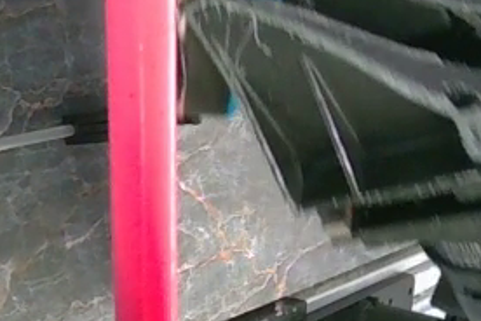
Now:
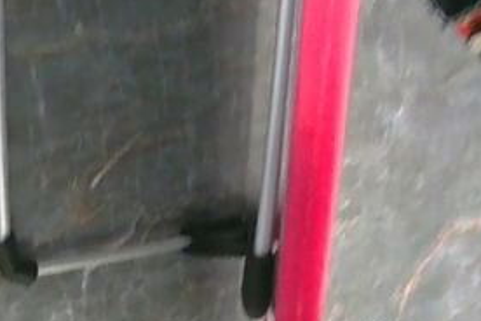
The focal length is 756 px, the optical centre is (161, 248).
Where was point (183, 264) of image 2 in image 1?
[74, 159]
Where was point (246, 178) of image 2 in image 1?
hidden
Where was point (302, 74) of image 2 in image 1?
moved
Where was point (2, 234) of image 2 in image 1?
out of view
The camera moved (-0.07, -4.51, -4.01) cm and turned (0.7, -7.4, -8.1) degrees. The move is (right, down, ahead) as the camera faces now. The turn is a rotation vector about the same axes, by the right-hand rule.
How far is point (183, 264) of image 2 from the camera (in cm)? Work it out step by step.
Match in image 1: (74, 159)
Lens distortion: small
With the camera's turn undone = (74, 159) rotated by (-0.7, 7.4, 8.1) degrees = (184, 164)
Parallax in y = 164 - 264 = -100 px
Pixels from centre = 164 - 248 = -84 px
Depth = (focal length · move down - pixels from centre · move ahead) / parallax = (756 · (-4.51) - (-84) · (-4.01)) / (-100) = (-3409.56 - 336.84) / (-100) = -3746.4 / (-100) = 37.5 cm
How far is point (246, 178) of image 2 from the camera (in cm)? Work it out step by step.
Match in image 1: hidden, so can't triangulate
Estimated depth ≈ 39.1 cm
